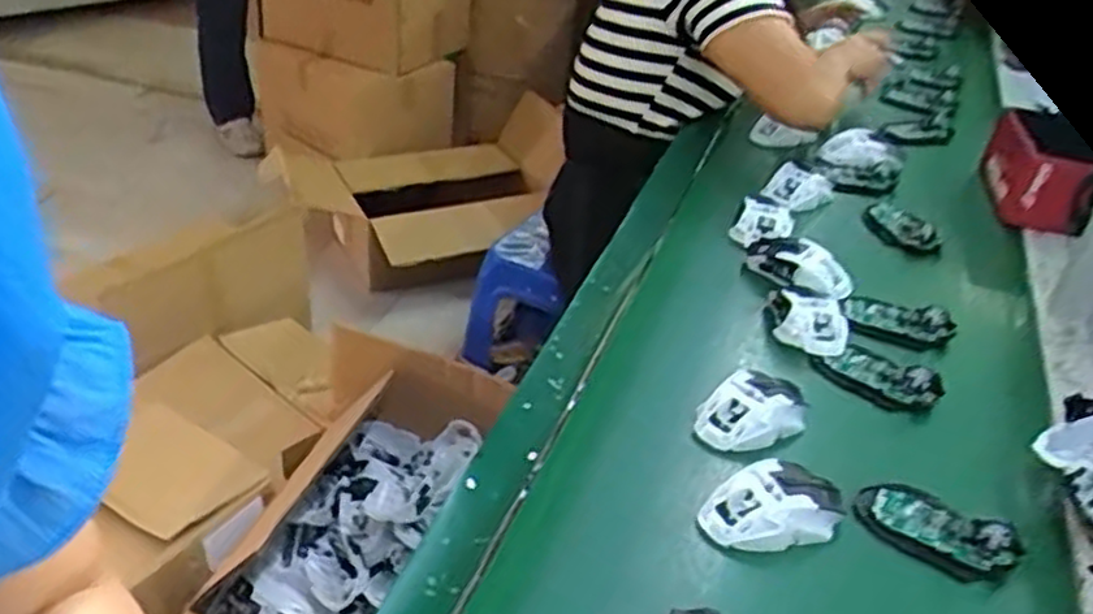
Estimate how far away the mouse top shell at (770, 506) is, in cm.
67.7
